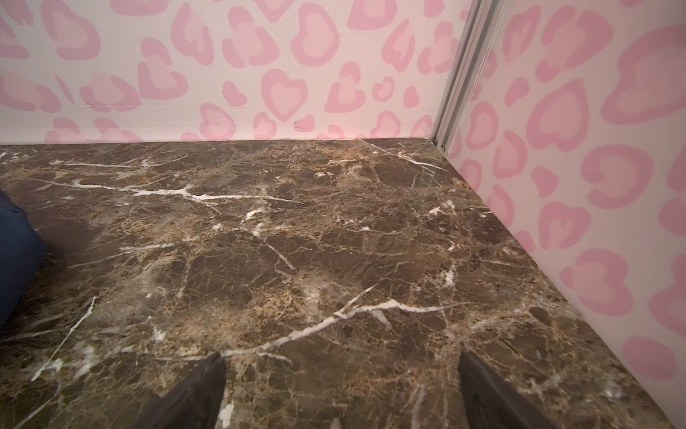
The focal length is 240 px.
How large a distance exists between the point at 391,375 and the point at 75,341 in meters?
0.23

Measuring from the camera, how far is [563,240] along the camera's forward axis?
285 millimetres

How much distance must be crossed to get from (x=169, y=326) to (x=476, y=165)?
0.46 m

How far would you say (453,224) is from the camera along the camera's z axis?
28.7 cm

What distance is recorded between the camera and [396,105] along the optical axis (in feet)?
1.43

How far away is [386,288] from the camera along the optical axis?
220 mm

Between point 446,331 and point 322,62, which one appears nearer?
point 446,331

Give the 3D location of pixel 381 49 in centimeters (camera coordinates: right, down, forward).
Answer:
(6.4, -24.2, 37.7)

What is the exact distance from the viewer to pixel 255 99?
39.2 cm

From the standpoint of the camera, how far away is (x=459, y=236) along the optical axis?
273mm

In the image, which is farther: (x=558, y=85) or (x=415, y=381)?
(x=558, y=85)

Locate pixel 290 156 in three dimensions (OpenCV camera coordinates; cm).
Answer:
(-7.6, -8.4, 36.7)

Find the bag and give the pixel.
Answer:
(14, 260)

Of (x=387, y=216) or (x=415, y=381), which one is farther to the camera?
(x=387, y=216)

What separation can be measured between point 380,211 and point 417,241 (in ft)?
0.19

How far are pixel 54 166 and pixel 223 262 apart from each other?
291 millimetres

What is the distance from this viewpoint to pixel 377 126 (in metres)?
0.45

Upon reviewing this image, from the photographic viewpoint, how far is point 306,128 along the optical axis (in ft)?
1.43
